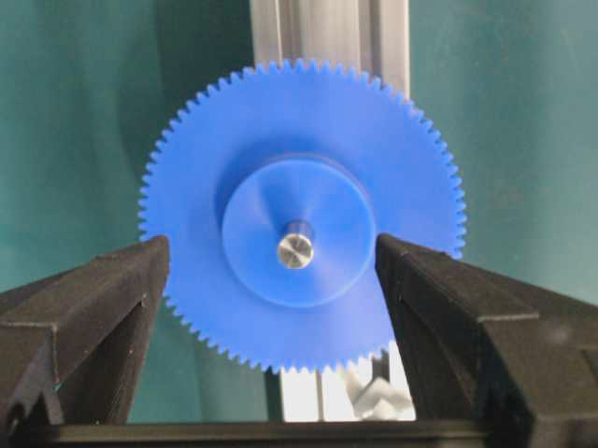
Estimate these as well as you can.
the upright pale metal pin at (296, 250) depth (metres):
0.196
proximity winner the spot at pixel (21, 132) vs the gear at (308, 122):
gear at (308, 122)
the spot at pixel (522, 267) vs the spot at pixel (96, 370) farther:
spot at pixel (522, 267)
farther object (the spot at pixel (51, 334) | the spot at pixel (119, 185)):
spot at pixel (119, 185)
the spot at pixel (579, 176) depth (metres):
0.266
